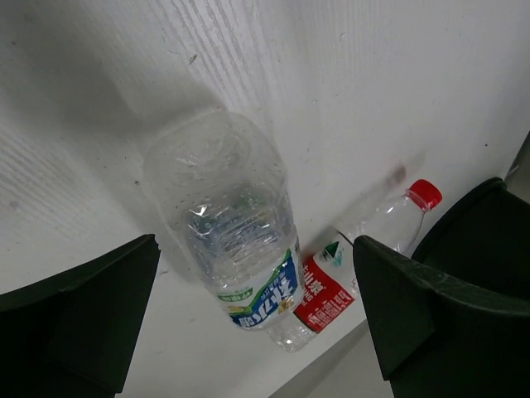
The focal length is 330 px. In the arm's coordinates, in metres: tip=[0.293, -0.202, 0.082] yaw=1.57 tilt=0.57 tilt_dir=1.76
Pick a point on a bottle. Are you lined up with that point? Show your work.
Bottle: at (231, 240)
Where the gripper would land: (194, 161)
Gap right in the image ≈ -0.002 m
Gap up in the image ≈ -0.023 m
Image right, in the arm's axes = (cos(yaw), sin(yaw)) = (cos(1.57), sin(1.57)) = (0.001, 1.000)
Image up, in the arm's axes = (-sin(yaw), cos(yaw)) = (-1.000, 0.001)
Move = gap right × image right + gap up × image up = -0.002 × (0.001, 1.000) + (-0.023) × (-1.000, 0.001) = (0.023, -0.002) m
New position = tip + move = (0.293, -0.202) + (0.023, -0.002) = (0.316, -0.204) m
Length of the move = √(0.023² + (-0.002)²) = 0.023 m
Lined up (within 0.02 m)? 0.023 ≥ 0.02, so no
